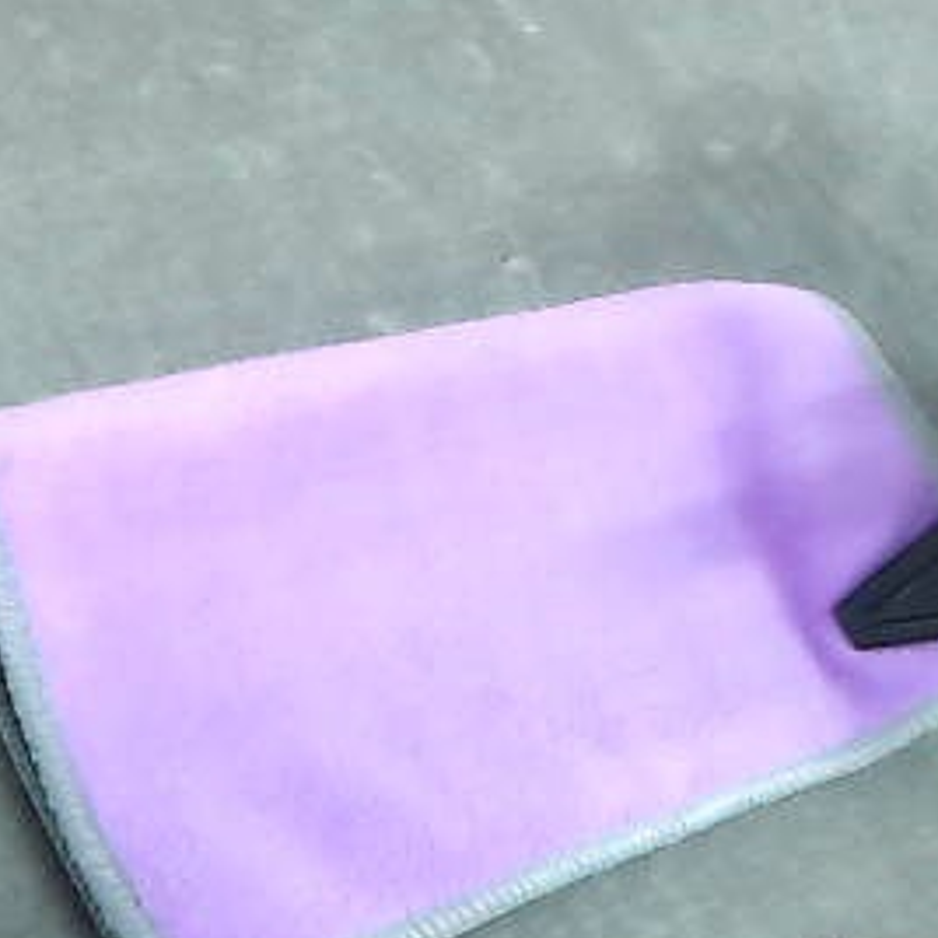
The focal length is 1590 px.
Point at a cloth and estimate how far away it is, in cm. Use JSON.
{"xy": [362, 642], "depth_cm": 31.7}
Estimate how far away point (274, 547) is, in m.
0.32
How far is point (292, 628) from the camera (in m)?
0.31
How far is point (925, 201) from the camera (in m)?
0.47
